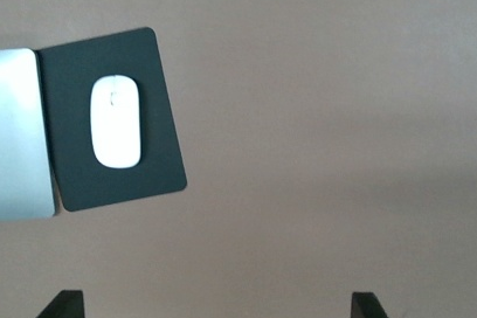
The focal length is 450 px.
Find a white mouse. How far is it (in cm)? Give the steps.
Position in the image: (116, 106)
Opposite edges: (112, 75), (117, 167)
Apparent span = √((117 − 112)² + (167 − 75)²) = 92 px
Real span ≈ 11.3 cm
Distance = focal length × real span / apparent span = 450 × 11.3 / 92 = 55.3 cm
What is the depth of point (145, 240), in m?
0.588
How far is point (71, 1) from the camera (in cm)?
54.6
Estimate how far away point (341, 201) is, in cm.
58.5
